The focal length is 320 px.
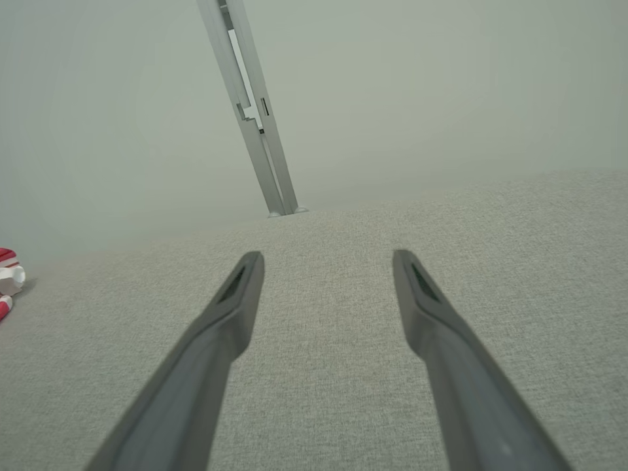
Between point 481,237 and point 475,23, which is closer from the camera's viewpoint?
point 481,237

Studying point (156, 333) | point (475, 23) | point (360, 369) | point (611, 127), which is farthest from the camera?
point (611, 127)

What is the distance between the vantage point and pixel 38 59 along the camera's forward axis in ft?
2.139

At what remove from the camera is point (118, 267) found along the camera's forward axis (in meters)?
0.448

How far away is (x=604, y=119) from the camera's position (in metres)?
0.658

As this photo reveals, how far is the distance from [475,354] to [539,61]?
77.1cm

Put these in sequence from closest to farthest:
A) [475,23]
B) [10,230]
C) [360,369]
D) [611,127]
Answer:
1. [360,369]
2. [475,23]
3. [611,127]
4. [10,230]

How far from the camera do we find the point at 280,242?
402 millimetres

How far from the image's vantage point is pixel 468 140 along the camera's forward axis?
696 mm

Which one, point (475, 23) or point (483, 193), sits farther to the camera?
point (475, 23)

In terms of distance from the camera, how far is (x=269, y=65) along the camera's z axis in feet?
2.114

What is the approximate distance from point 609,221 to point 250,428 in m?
0.378

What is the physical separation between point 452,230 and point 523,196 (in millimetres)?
119

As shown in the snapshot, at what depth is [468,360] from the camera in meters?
0.068

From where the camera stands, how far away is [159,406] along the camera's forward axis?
0.198 ft

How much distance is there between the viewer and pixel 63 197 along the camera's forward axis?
82.2 centimetres

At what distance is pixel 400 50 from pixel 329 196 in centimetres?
34.0

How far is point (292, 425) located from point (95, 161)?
2.686 ft

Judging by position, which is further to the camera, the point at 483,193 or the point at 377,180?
the point at 377,180

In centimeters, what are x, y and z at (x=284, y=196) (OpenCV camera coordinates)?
(-7.2, -9.6, 79.5)

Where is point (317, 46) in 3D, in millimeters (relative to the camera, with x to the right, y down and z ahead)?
(7, -368, 621)

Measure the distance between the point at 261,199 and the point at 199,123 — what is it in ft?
0.726

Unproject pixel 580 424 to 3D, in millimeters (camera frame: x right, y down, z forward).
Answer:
(150, 106, 174)
